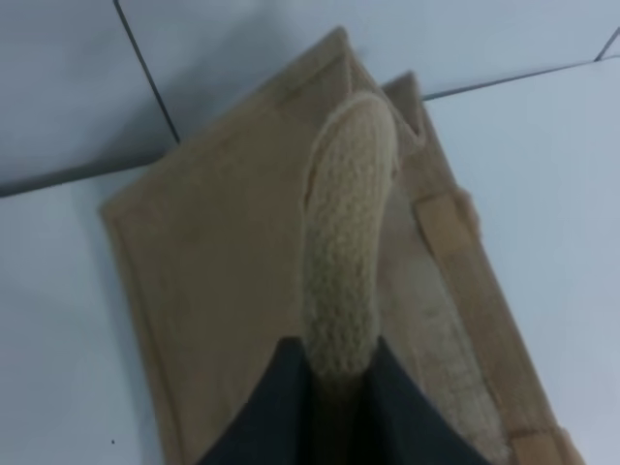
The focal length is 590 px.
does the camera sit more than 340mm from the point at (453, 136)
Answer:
yes
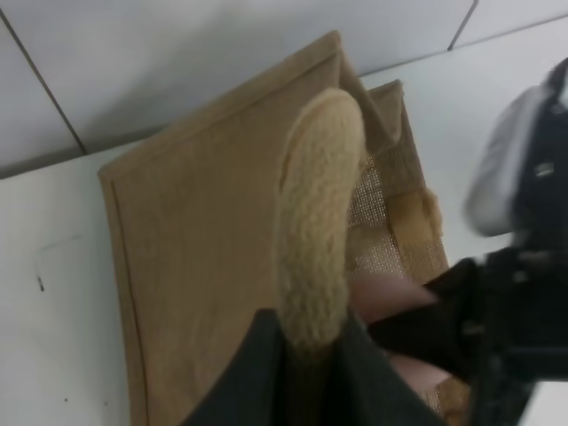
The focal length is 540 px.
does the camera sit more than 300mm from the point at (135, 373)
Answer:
yes
